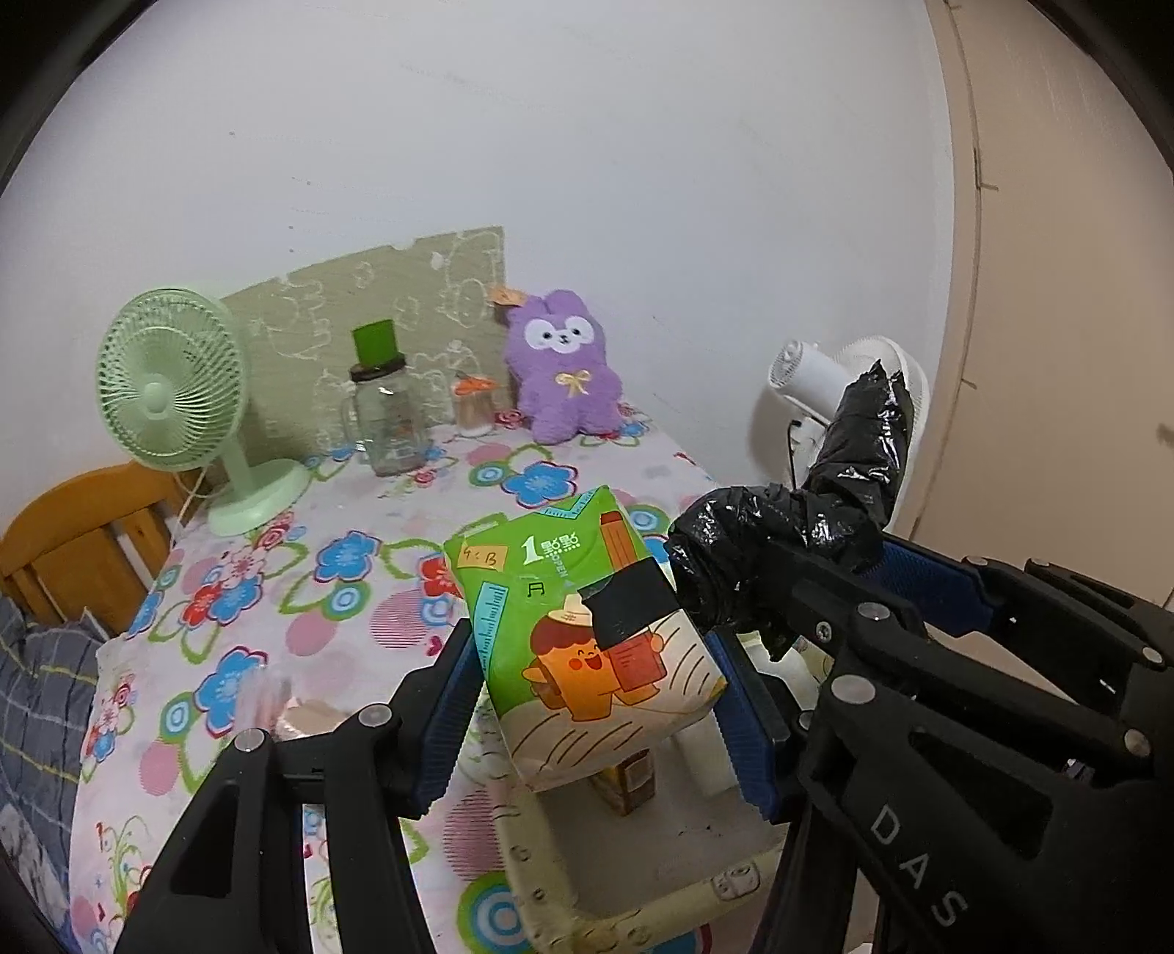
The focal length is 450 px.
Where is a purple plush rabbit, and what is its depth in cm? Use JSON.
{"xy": [564, 368], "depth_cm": 54.2}
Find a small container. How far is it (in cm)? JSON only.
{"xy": [472, 404], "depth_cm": 57.1}
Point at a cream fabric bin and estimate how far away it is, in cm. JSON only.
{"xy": [632, 900], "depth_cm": 15.8}
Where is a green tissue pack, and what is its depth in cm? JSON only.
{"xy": [588, 639], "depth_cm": 10.2}
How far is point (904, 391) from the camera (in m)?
0.109
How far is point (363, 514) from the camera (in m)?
0.456
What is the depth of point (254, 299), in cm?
45.2
